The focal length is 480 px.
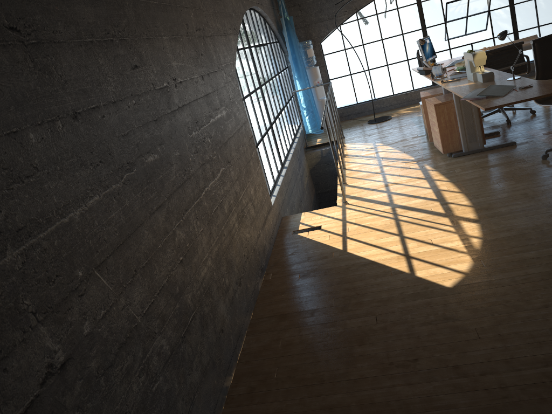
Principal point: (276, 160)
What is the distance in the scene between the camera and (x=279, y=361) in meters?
2.41

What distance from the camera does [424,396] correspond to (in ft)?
6.39

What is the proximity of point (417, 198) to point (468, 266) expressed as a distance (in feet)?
4.04

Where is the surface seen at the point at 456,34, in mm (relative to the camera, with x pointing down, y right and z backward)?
(-4881, 7005, -18430)

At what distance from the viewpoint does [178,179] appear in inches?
89.7

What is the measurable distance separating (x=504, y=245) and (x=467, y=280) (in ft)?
1.46

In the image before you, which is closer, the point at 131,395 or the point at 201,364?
the point at 131,395

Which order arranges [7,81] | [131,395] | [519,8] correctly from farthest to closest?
[519,8] → [131,395] → [7,81]

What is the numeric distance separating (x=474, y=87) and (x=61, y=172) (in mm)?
3616

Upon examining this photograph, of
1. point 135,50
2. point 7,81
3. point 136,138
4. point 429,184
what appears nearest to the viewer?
point 7,81

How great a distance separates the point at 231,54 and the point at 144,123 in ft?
6.54

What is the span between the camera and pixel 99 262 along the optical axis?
152cm

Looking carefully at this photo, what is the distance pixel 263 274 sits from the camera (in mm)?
3368

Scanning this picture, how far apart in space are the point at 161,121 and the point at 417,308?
164 cm

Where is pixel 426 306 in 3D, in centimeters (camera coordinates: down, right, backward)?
(77, 80, -253)

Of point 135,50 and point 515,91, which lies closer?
point 135,50

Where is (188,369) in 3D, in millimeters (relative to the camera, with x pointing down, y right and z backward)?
(856, -359, -1950)

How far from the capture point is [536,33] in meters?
15.4

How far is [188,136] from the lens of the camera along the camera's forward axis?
2.54 meters

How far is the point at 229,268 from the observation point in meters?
2.70

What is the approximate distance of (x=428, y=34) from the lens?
19.3 metres

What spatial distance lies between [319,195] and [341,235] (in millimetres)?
3612

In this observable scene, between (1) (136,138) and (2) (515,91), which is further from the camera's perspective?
(2) (515,91)
